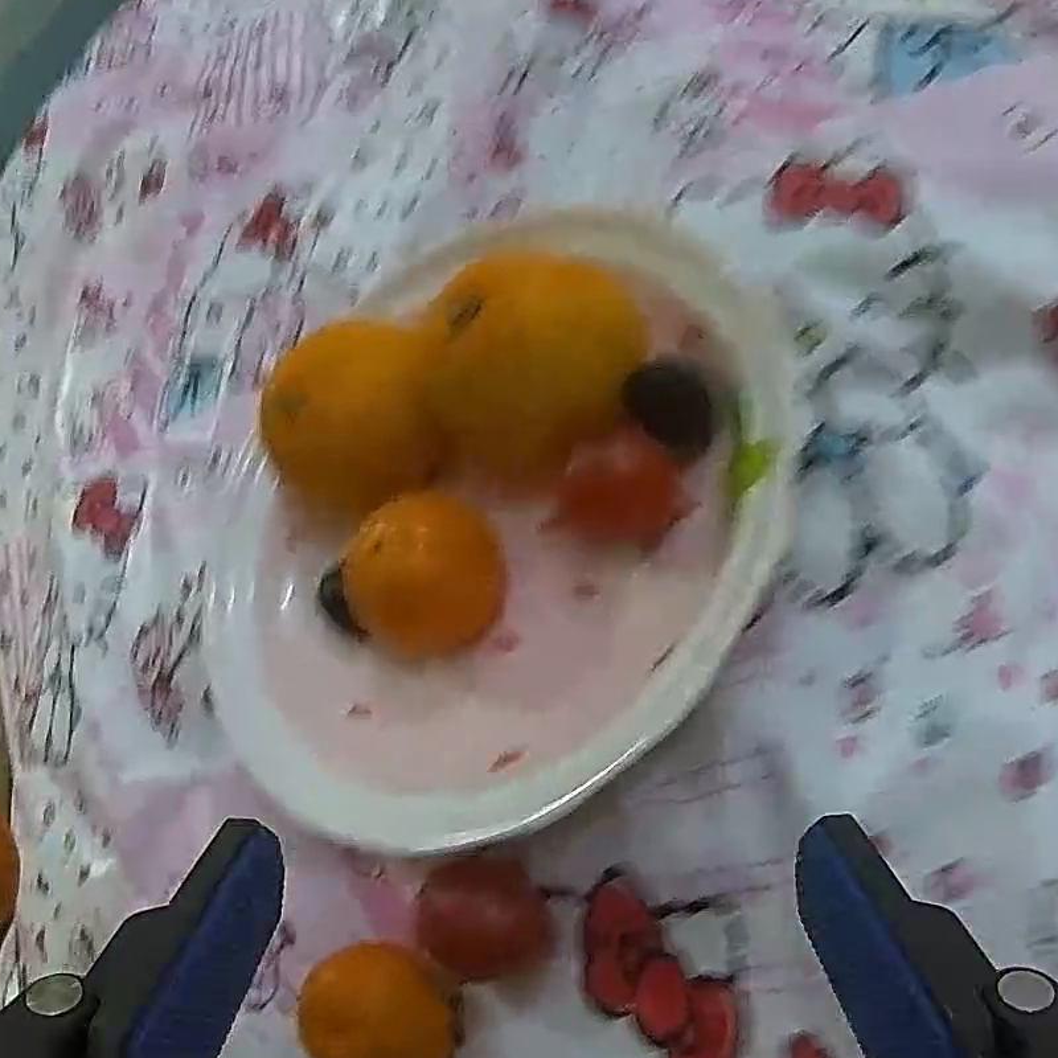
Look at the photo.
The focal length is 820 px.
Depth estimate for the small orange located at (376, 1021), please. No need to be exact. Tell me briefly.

Its depth is about 190 mm.

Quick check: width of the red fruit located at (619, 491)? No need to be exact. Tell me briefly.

Probably around 31 mm.

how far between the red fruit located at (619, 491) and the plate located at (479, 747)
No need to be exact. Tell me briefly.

It's about 75 mm.

